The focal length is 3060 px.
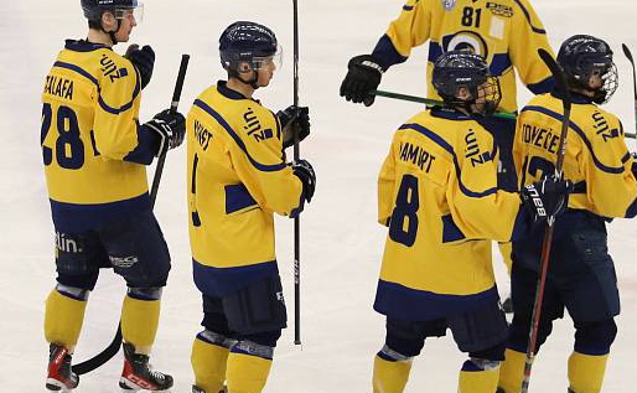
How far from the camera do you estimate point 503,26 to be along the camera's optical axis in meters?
10.9

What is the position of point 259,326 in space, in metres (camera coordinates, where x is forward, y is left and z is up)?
(8.41, 0.16, -0.36)

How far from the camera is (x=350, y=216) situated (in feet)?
45.3

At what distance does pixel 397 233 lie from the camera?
26.9ft

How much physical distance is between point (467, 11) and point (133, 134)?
2340 millimetres

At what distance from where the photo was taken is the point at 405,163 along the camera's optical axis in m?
8.07

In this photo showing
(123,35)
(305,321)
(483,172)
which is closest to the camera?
(483,172)

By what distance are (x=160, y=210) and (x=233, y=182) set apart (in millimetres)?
5839

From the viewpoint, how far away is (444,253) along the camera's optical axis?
806 centimetres

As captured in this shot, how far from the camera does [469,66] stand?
26.2ft

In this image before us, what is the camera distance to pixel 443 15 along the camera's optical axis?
11.0 m

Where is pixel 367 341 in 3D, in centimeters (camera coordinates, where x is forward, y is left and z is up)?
(1069, -17, -51)

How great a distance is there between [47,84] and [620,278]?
376 centimetres

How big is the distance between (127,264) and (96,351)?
123 centimetres

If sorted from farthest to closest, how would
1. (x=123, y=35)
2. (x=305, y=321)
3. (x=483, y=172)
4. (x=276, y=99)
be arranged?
(x=276, y=99), (x=305, y=321), (x=123, y=35), (x=483, y=172)

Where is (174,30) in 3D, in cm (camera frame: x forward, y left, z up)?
(2300, 108, 125)

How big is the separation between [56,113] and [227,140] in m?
1.07

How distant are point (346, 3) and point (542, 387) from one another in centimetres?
1623

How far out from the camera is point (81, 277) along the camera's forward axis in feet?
31.0

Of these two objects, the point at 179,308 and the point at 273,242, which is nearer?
the point at 273,242

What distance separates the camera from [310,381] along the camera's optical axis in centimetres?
988

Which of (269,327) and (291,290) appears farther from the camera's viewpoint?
(291,290)

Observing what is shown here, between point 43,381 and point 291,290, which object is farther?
point 291,290
